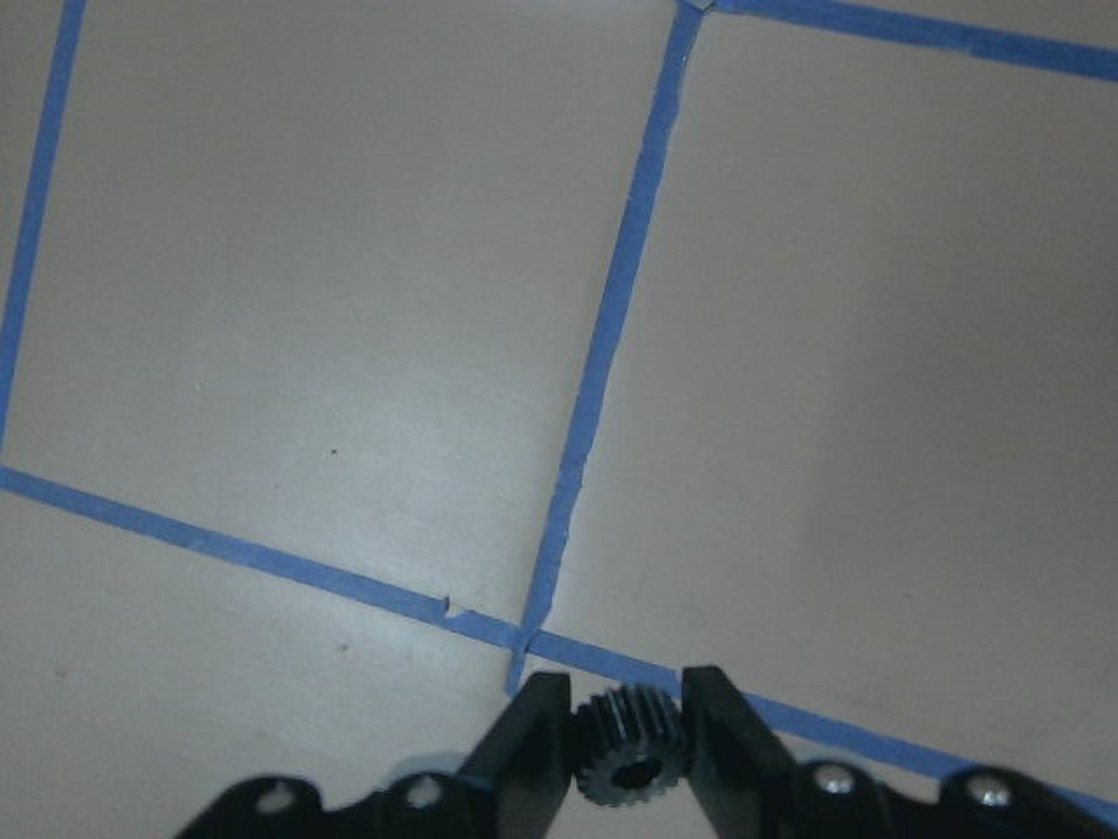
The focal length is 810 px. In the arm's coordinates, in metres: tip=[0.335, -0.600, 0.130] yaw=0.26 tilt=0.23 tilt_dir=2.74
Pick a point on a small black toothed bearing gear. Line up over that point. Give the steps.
Small black toothed bearing gear: pixel (624, 748)
Going straight down, the gripper lands at: (665, 586)
Offset right in the picture ≈ 0.003 m
Offset up in the picture ≈ 0.004 m
Picture right, in the arm's axes = (cos(yaw), sin(yaw)) = (cos(0.26), sin(0.26)) = (0.966, 0.257)
Picture up, in the arm's axes = (-sin(yaw), cos(yaw)) = (-0.257, 0.966)
Move = offset right * picture right + offset up * picture up = 0.003 * (0.966, 0.257) + 0.004 * (-0.257, 0.966) = (0.002, 0.005) m
New position = tip + move = (0.335, -0.600) + (0.002, 0.005) = (0.337, -0.595) m
Length of the move = sqrt(0.002^2 + 0.005^2) = 0.005 m
Already lined up (within 0.02 m)? 0.005 < 0.02, so yes
